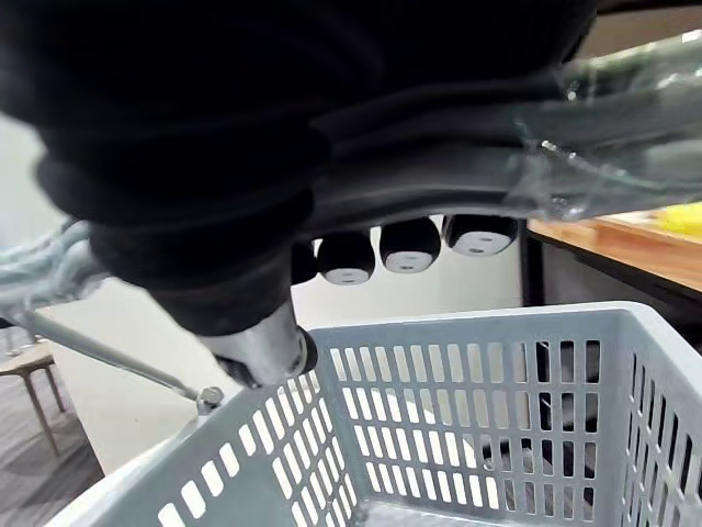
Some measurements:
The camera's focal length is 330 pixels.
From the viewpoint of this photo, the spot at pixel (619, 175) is 7.7 centimetres away.
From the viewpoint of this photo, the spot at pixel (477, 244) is 10.5 centimetres away.
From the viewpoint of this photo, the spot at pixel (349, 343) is 29.0 centimetres away.
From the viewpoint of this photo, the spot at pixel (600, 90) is 7.1 centimetres away.
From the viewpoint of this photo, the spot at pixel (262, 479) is 24.9 centimetres away.
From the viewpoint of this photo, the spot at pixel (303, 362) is 13.3 centimetres away.
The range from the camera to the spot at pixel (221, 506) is 21.0 centimetres.
